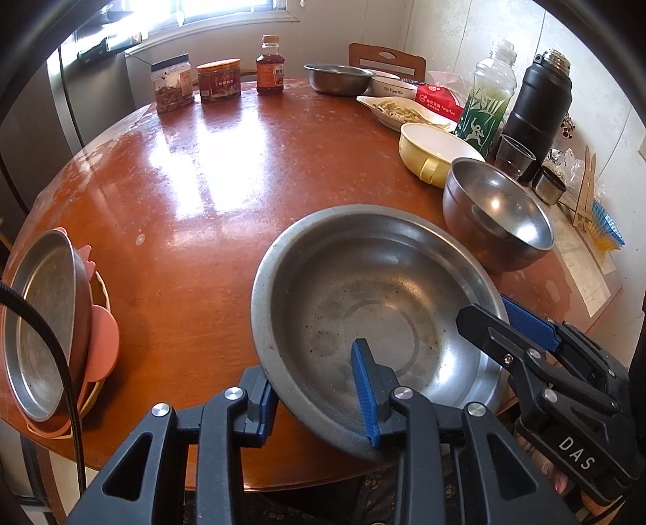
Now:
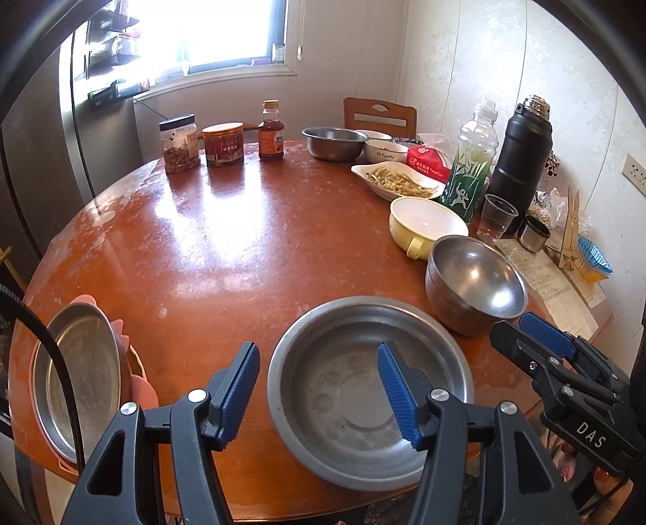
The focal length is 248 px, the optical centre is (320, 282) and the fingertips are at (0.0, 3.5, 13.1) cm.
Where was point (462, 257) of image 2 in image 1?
[483, 182]
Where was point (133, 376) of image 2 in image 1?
[95, 306]
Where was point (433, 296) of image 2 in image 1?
[454, 219]
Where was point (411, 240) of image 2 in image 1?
[424, 161]
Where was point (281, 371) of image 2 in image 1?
[271, 294]
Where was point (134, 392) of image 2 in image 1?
[94, 324]
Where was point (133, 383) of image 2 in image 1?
[94, 314]
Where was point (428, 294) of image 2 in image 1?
[446, 218]
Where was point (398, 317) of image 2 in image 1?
[415, 233]
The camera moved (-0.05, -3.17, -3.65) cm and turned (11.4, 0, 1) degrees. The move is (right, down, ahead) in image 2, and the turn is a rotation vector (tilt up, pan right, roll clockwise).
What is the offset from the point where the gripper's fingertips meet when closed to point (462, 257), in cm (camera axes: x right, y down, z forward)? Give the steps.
Same point in image 1: (483, 182)
Lens distortion: too large to triangulate
Estimated depth ≈ 24.7 cm
Right of the camera ≈ 16.0 cm
Down from the camera ≈ -2.8 cm
Offset = (right, down, depth) - fingertips = (16.0, -2.8, 24.7) - (0.0, 3.5, 13.1) = (16.0, -6.3, 11.6) cm
Would the fingertips close on that exact spot? no
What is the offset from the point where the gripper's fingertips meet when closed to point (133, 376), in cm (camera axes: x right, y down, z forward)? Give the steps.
Same point in image 1: (95, 306)
Lens distortion: too large to triangulate
Estimated depth ≈ 13.7 cm
Right of the camera ≈ -14.1 cm
Down from the camera ≈ 7.1 cm
Offset = (right, down, depth) - fingertips = (-14.1, 7.1, 13.7) - (0.0, 3.5, 13.1) = (-14.1, 3.6, 0.6) cm
Would the fingertips close on that exact spot? no
